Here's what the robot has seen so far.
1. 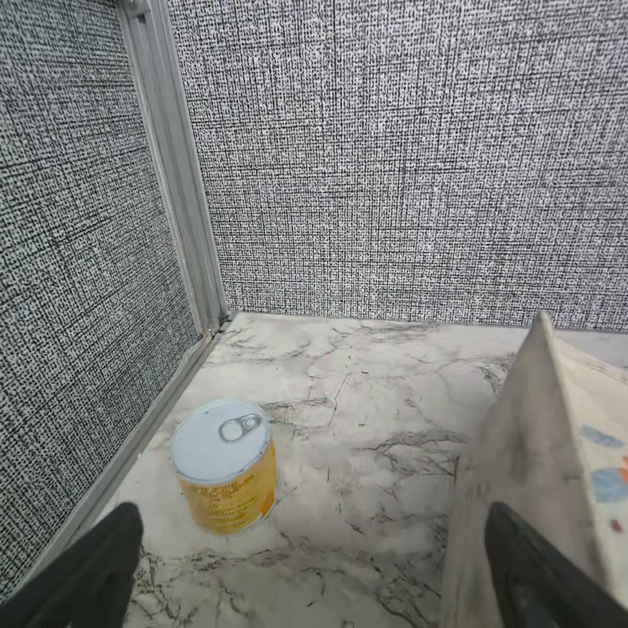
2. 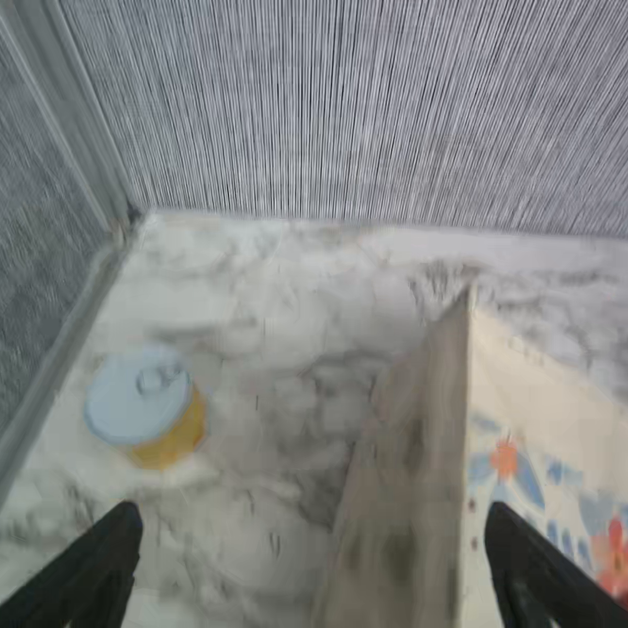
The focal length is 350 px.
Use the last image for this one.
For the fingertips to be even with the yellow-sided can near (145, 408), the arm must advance 127 millimetres.
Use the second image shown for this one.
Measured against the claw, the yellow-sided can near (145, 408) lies left.
